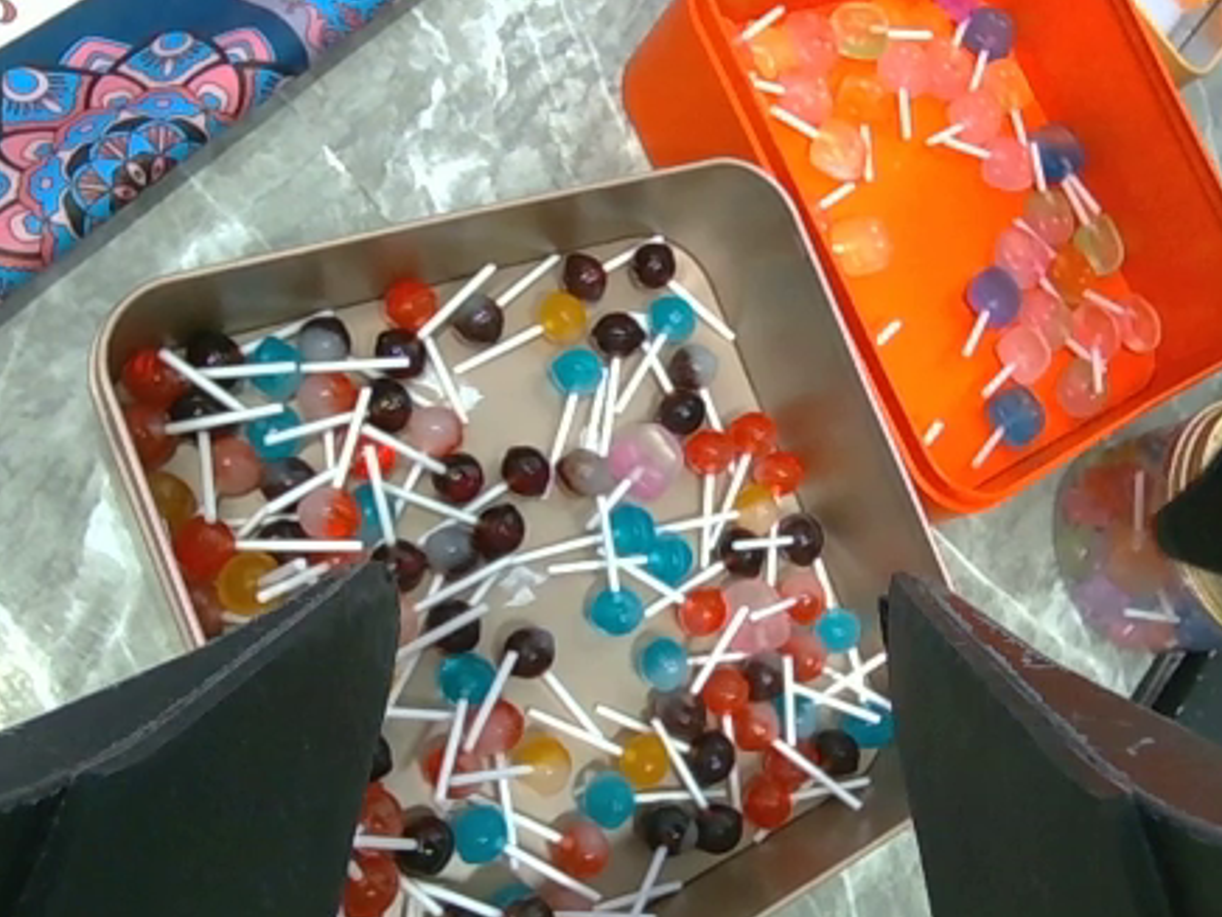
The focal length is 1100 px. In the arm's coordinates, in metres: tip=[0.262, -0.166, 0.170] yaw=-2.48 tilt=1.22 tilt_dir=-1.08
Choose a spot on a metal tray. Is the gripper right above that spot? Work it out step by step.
Metal tray: at (141, 329)
Going straight down, the gripper lands at: (413, 688)
Error right in the image ≈ -0.074 m
Error up in the image ≈ 0.073 m
Image right, in the arm's axes = (cos(yaw), sin(yaw)) = (cos(-2.48), sin(-2.48)) = (-0.789, -0.614)
Image up, in the arm's axes = (-sin(yaw), cos(yaw)) = (0.614, -0.789)
Move = error right × image right + error up × image up = -0.074 × (-0.789, -0.614) + 0.073 × (0.614, -0.789) = (0.103, -0.012) m
Goal = tip + move = (0.262, -0.166) + (0.103, -0.012) = (0.365, -0.178) m
Distance to move = √(0.103² + (-0.012)²) = 0.104 m
Lined up (within 0.02 m)? 0.104 ≥ 0.02, so no
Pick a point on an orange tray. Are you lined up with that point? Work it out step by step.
Orange tray: at (718, 93)
Going straight down, the gripper lands at: (413, 688)
Error right in the image ≈ 0.064 m
Error up in the image ≈ 0.168 m
Image right, in the arm's axes = (cos(yaw), sin(yaw)) = (cos(-2.48), sin(-2.48)) = (-0.789, -0.614)
Image up, in the arm's axes = (-sin(yaw), cos(yaw)) = (0.614, -0.789)
Move = error right × image right + error up × image up = 0.064 × (-0.789, -0.614) + 0.168 × (0.614, -0.789) = (0.053, -0.172) m
Goal = tip + move = (0.262, -0.166) + (0.053, -0.172) = (0.315, -0.338) m
Distance to move = √(0.053² + (-0.172)²) = 0.180 m
Lined up (within 0.02 m)? 0.180 ≥ 0.02, so no
